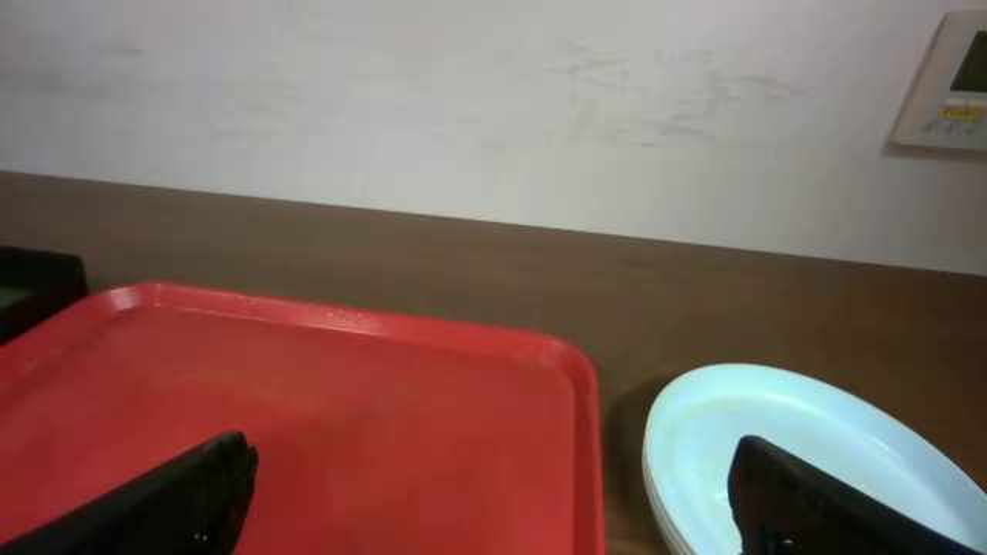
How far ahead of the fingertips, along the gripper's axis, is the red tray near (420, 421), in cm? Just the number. 18.7
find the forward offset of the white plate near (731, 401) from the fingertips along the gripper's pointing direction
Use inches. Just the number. 7.8
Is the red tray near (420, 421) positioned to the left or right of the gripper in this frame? left
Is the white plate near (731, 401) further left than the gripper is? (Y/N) N
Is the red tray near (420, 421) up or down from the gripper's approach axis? down
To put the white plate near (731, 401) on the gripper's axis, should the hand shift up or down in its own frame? down
